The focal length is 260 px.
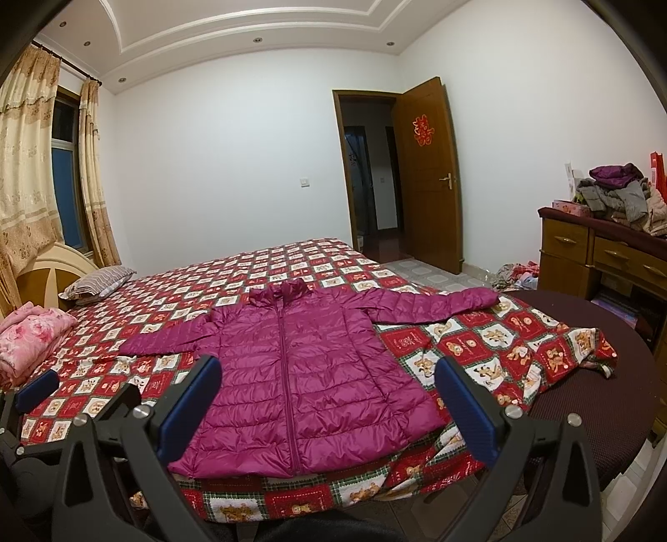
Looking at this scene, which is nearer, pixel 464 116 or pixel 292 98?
pixel 464 116

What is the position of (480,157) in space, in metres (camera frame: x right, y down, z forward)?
(1.286, -1.064, 1.674)

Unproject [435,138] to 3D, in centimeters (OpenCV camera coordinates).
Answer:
(104.8, -140.1, 200.8)

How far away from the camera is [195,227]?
2.193 metres

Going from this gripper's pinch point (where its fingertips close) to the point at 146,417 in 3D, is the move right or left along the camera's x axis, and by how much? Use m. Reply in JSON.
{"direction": "left", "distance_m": 0.064}

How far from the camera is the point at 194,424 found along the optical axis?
84 millimetres

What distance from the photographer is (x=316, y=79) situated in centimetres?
203.6

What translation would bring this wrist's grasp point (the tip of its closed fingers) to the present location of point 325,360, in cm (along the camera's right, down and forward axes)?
(-0.3, 10.7, 34.6)

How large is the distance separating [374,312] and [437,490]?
43.0 cm

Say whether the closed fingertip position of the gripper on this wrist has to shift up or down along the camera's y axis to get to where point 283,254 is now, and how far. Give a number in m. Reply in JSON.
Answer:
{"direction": "up", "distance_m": 0.202}

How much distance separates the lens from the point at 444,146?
1939mm

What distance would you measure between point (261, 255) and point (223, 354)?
1043 millimetres

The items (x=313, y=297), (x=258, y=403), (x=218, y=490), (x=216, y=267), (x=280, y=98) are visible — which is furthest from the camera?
(x=280, y=98)

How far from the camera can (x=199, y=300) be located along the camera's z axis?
89.9 centimetres

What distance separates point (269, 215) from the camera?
7.826 ft

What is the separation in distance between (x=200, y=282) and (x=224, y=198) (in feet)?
4.533

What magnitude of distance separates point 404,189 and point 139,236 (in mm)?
2964

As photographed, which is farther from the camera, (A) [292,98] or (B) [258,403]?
(A) [292,98]

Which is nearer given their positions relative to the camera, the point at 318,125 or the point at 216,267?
the point at 216,267

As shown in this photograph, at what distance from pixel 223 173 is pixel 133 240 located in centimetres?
114.0

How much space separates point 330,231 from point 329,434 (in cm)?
240.6

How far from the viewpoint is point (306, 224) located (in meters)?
2.518

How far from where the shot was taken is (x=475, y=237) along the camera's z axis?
2.038 metres

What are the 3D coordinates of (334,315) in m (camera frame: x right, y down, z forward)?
(0.021, 0.076, 0.634)

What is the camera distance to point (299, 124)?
2175 mm

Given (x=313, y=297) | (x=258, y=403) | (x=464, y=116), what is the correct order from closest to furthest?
(x=258, y=403)
(x=313, y=297)
(x=464, y=116)

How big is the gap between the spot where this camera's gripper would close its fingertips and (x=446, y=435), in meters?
0.257
